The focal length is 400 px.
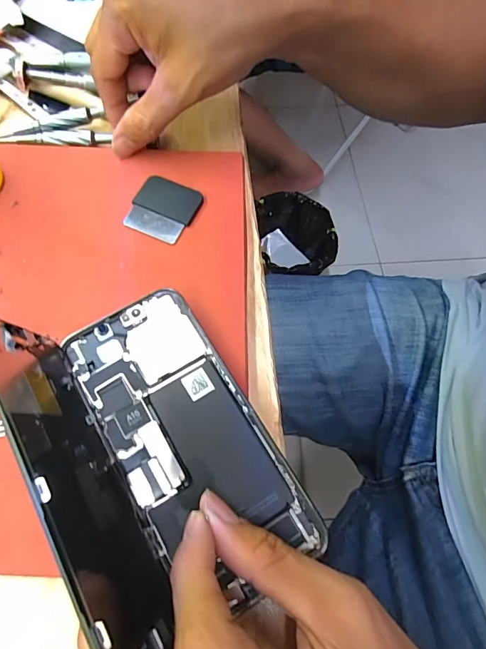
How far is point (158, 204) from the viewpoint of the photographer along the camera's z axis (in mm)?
248

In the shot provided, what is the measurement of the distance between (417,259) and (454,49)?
0.897 m

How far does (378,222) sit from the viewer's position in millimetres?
1107

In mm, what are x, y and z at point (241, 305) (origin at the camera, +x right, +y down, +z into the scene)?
(-2, -11, 232)

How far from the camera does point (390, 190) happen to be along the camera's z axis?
3.609ft

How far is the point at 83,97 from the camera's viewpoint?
275 mm

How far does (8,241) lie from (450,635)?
418 mm

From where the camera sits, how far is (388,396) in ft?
1.235

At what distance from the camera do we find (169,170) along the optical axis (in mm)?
259

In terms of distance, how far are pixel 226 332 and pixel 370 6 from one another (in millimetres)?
208

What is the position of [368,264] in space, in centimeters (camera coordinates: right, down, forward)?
(32.9, -16.4, 110.6)

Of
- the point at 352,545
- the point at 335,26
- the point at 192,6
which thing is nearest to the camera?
the point at 192,6

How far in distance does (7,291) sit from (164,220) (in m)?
0.101

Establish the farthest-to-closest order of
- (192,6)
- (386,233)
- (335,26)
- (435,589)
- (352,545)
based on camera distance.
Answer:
(386,233), (352,545), (435,589), (335,26), (192,6)

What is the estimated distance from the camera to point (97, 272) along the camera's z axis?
22.6cm

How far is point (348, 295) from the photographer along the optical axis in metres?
0.385

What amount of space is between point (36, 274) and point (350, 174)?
39.49 inches

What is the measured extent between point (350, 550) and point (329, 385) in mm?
151

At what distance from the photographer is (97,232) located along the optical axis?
0.783 ft

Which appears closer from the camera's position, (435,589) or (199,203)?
(199,203)

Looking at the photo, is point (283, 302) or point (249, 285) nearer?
point (249, 285)

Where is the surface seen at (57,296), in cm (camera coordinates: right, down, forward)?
(-10.6, -1.6, 21.6)

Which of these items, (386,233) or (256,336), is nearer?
(256,336)
